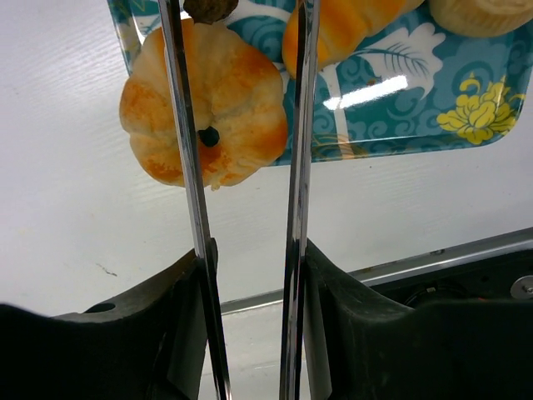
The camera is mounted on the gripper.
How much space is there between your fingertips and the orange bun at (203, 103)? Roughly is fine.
0.09 m
